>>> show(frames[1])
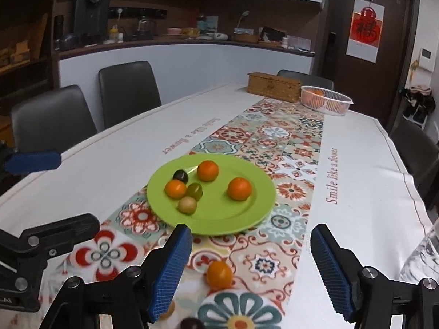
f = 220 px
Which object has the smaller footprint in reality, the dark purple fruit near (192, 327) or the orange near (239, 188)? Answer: the dark purple fruit
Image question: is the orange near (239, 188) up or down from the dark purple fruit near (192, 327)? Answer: up
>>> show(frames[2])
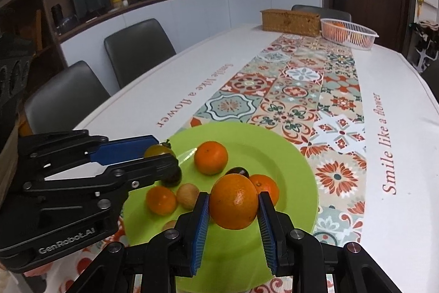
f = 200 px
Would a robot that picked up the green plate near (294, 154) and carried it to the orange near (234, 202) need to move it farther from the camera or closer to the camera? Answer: closer
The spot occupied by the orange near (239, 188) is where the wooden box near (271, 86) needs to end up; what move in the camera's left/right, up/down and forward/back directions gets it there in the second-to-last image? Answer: left 11.4 centimetres, down 42.2 centimetres, back 66.9 centimetres
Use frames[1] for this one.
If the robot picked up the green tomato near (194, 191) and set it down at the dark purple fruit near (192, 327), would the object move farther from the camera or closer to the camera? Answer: closer
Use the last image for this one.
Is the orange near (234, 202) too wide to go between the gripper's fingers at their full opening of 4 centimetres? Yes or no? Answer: no
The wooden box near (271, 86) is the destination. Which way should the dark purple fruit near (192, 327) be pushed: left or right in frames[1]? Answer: right
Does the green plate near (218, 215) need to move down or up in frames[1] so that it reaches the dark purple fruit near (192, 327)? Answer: down
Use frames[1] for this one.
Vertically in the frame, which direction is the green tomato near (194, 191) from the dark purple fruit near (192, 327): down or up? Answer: up
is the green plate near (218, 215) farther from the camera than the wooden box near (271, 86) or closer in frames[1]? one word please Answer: closer
